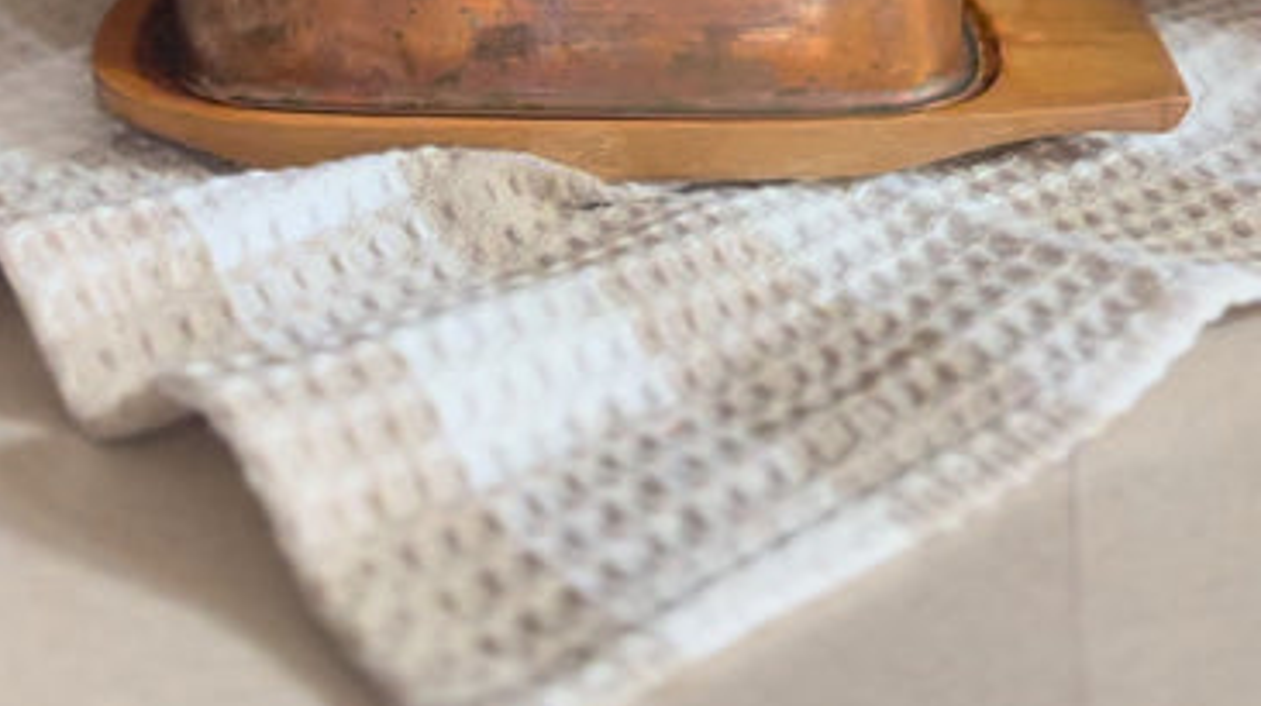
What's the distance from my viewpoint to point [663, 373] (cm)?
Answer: 77.8 centimetres.
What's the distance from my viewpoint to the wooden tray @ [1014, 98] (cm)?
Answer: 84.5 centimetres.
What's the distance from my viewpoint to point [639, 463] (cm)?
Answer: 75.1 centimetres.
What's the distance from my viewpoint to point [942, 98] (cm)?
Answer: 84.3 centimetres.
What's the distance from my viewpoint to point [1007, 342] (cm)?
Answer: 78.5 centimetres.
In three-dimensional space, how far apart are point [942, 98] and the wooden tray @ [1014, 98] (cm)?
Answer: 1.7 centimetres.
